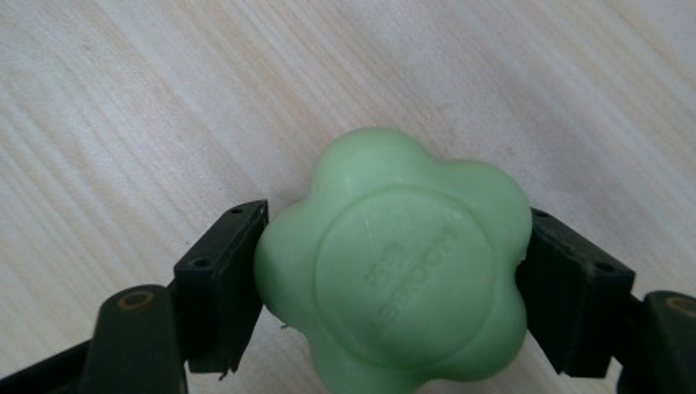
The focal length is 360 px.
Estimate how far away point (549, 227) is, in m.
0.080
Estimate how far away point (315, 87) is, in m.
0.109
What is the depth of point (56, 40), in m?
0.110
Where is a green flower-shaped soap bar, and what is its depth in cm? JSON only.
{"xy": [389, 256], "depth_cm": 6.8}
